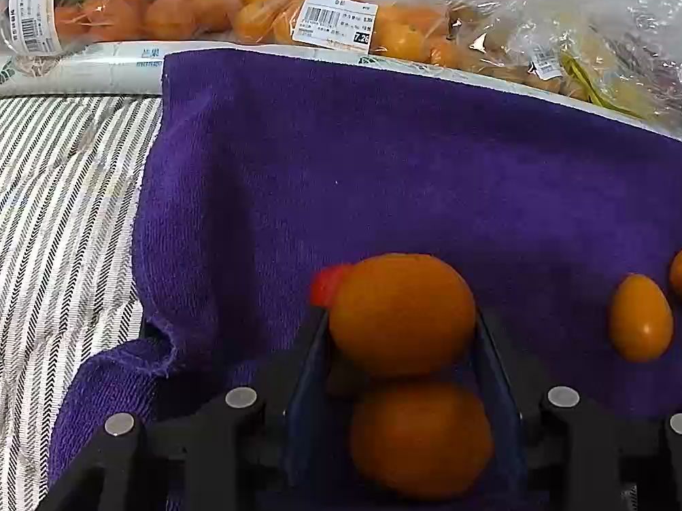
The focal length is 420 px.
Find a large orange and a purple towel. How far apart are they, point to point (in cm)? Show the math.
Large orange: pixel (402, 315), depth ~ 10.1 cm
Purple towel: pixel (408, 176), depth ~ 21.3 cm
Difference across the image ~ 4.4 cm
Depth difference = 21.3 - 10.1 = 11.2 cm
Straight-line distance = sqrt(difference across the image**2 + depth difference**2) = sqrt(4.4**2 + 11.2**2) = 12.0 cm
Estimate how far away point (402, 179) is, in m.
0.211
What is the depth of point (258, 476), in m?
0.064
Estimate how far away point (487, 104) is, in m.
0.233
